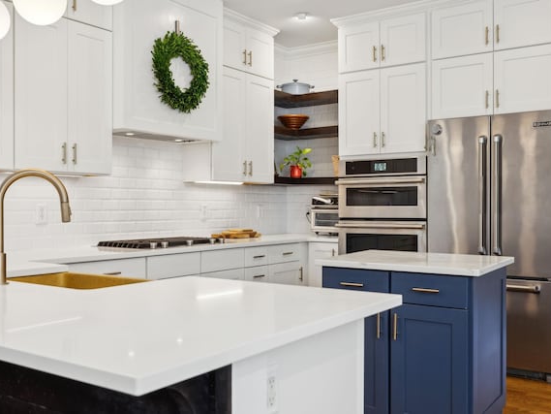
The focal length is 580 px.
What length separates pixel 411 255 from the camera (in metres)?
3.28

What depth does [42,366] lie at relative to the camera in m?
1.01

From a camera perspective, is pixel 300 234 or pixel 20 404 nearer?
pixel 20 404

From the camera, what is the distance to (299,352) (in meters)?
1.39

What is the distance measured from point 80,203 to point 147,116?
750 millimetres

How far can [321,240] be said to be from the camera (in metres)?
5.34

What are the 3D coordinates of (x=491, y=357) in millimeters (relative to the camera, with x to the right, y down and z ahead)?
(1090, 758, 2961)

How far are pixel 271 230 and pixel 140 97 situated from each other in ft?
7.82

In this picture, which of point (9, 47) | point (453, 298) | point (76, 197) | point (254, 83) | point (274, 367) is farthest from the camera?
point (254, 83)

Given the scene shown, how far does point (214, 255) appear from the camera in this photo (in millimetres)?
4210

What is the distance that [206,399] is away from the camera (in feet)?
3.80

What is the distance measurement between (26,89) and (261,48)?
8.19ft

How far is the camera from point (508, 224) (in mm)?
4221

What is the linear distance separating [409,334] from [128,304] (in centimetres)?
170

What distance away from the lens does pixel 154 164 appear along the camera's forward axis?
15.0 ft

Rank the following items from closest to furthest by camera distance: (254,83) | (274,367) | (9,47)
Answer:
(274,367)
(9,47)
(254,83)

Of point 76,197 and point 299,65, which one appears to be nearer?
point 76,197

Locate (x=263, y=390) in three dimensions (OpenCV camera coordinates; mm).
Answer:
(-25, 390, 1244)

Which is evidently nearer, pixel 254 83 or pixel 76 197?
pixel 76 197

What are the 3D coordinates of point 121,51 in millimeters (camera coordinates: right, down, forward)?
(-1005, -1011, 3798)

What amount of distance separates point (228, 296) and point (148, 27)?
113 inches

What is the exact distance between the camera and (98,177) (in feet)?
13.5

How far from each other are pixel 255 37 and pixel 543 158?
2.60m
